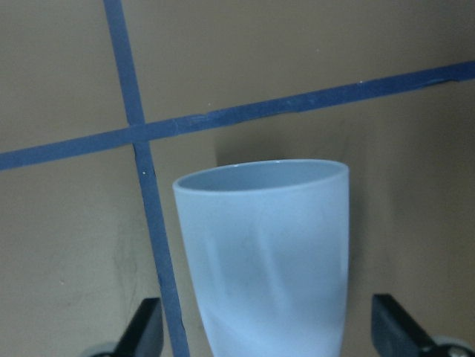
how much up/down does the arm need to go, in the gripper frame, to face the cup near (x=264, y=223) straight on
Tell me briefly.
Answer: 4.2 cm up relative to the gripper axis.
